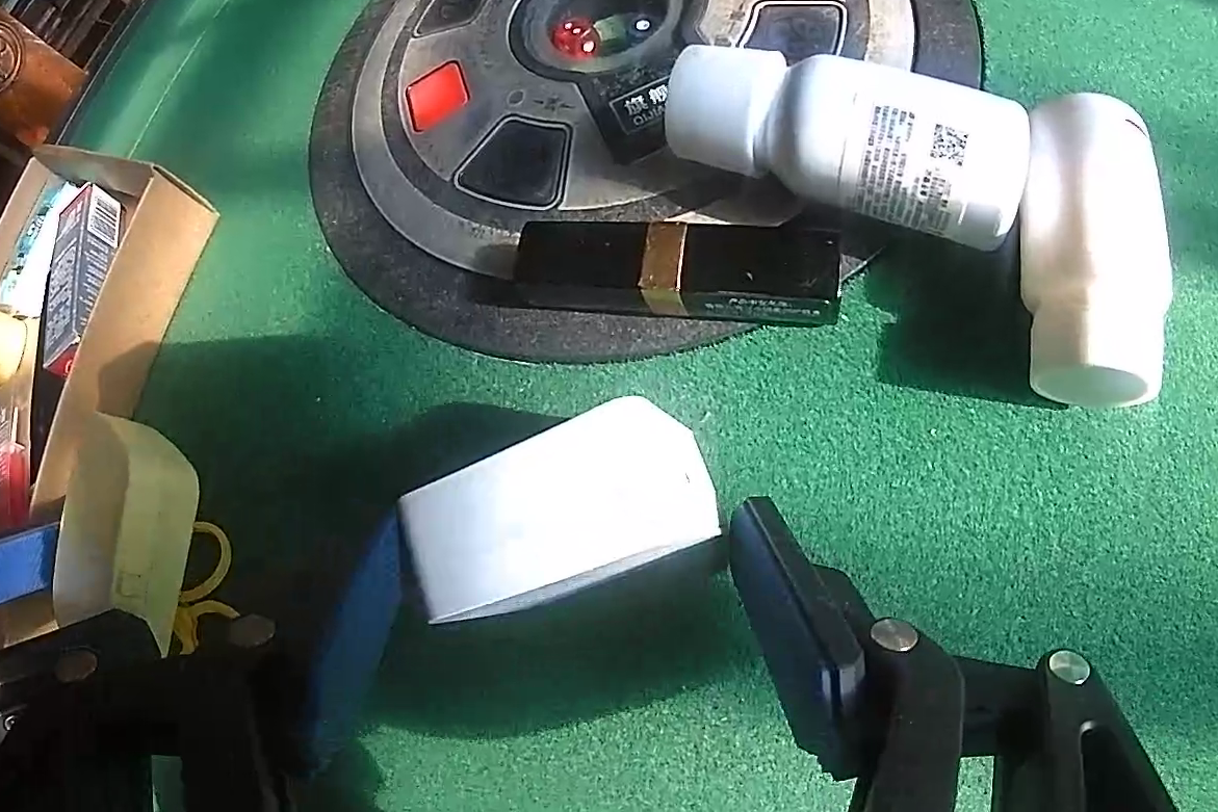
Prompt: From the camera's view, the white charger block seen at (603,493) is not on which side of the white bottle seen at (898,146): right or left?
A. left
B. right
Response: B. right

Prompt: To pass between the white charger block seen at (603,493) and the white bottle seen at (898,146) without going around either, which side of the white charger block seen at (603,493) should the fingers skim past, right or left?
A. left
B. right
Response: B. right

